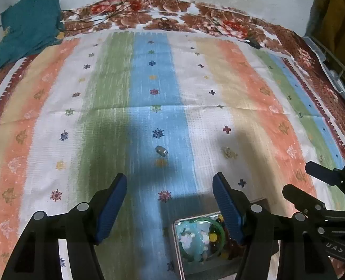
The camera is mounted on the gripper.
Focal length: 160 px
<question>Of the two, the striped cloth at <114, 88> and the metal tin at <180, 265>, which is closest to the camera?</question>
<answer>metal tin</answer>
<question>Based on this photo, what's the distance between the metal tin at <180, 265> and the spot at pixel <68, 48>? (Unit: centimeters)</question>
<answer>66.7</answer>
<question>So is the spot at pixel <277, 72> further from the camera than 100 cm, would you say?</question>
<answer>no</answer>
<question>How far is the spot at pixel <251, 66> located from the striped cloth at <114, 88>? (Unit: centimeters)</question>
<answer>47.6</answer>
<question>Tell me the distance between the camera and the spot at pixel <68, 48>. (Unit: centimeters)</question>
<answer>42.4</answer>
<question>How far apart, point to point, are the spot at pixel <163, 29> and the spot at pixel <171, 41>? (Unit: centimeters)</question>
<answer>13.0</answer>
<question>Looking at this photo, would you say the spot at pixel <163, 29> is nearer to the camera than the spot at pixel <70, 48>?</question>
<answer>no</answer>
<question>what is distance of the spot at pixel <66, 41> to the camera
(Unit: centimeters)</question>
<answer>44.7</answer>
